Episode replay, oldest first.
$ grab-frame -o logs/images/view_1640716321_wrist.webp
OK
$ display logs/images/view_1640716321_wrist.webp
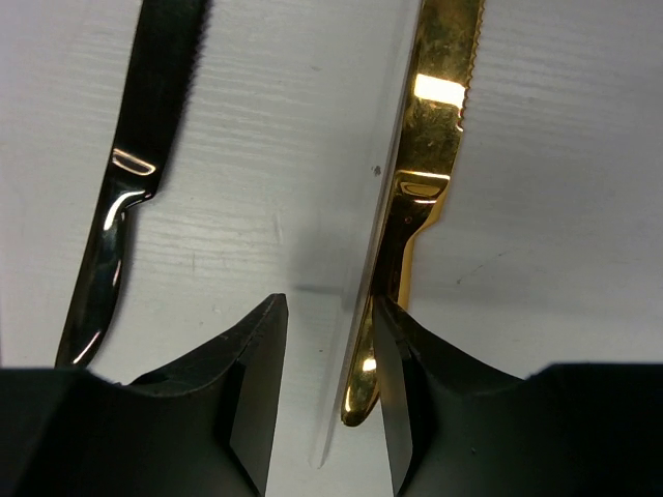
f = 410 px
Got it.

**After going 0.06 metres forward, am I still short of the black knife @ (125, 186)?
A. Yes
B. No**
B

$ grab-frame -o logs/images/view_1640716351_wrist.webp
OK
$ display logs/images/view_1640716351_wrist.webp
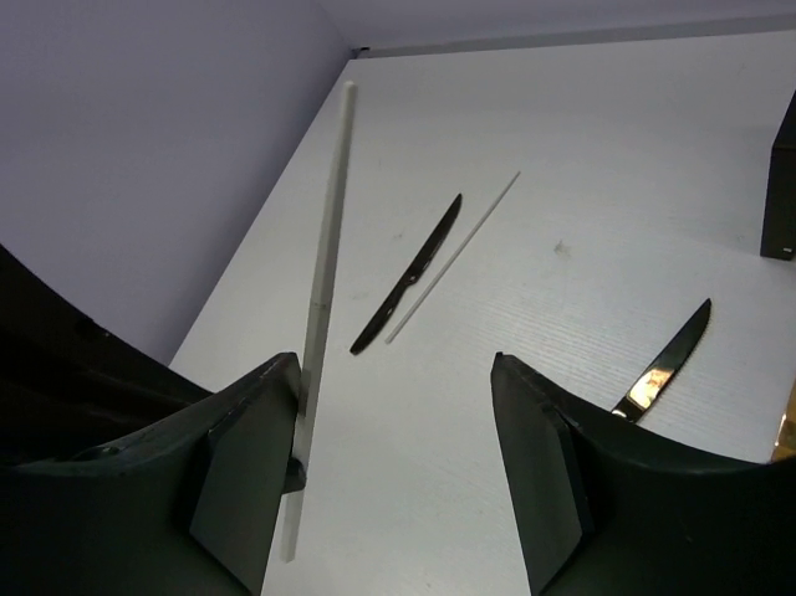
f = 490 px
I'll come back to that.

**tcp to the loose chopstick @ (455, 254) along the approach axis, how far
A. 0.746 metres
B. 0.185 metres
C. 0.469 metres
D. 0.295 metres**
D

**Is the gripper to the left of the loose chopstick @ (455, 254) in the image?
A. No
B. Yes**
B

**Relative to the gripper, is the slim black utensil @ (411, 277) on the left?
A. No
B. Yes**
A

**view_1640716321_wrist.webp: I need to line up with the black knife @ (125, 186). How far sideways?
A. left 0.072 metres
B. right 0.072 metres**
A

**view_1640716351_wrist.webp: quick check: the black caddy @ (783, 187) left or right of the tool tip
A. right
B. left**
A

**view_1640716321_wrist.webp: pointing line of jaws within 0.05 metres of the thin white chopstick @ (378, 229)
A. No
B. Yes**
B

